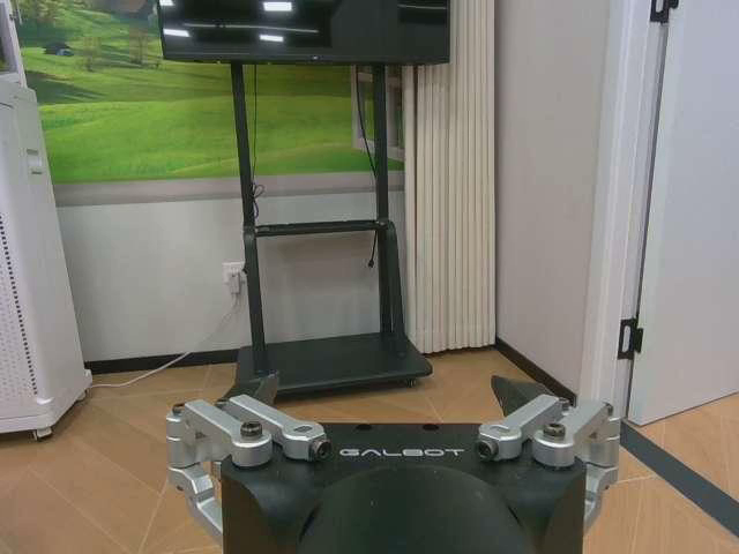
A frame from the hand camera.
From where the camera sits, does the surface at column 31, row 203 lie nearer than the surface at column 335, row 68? yes
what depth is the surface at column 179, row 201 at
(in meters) ~1.8 metres
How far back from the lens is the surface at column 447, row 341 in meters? ~1.9 metres
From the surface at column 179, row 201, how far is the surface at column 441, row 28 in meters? ~1.2 metres
